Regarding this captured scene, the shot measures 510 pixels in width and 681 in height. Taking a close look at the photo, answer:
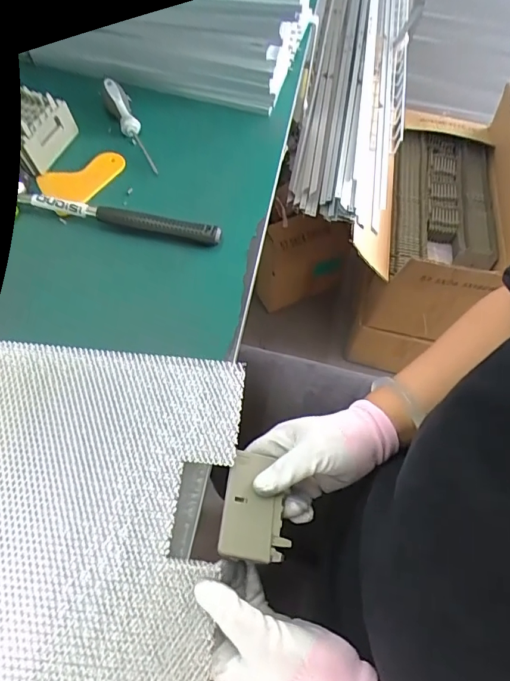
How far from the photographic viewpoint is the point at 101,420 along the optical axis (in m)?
0.388

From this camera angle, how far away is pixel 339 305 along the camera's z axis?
1.400 m

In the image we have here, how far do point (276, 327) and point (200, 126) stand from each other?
0.791 meters

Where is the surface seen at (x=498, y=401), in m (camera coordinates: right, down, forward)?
(0.140, 0.035, 0.264)

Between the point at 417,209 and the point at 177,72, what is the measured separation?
2.233ft

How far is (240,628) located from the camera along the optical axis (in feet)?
1.016

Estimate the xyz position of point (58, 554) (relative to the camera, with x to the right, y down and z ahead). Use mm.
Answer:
(-145, 158, 338)

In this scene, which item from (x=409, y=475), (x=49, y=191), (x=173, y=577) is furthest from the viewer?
(x=49, y=191)

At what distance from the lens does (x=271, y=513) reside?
375 millimetres

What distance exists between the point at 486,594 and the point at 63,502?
29.6 centimetres

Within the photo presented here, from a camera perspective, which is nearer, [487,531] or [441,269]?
[487,531]

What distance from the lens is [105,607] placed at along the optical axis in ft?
1.060

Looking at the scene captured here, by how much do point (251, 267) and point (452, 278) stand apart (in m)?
0.542

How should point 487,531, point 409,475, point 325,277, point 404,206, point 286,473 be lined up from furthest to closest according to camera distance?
point 325,277 → point 404,206 → point 286,473 → point 409,475 → point 487,531

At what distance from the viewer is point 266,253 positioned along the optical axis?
1.146m

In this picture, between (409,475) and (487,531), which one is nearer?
(487,531)

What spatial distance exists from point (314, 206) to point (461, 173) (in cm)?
54.9

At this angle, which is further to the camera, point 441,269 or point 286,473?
point 441,269

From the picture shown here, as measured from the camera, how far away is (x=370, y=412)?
41.0 centimetres

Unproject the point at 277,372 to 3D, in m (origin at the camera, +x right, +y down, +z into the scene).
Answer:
(0.030, 0.042, 0.604)

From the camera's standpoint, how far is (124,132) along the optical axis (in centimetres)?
56.1

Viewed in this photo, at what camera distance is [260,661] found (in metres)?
0.303

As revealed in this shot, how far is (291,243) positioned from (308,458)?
90.0 centimetres
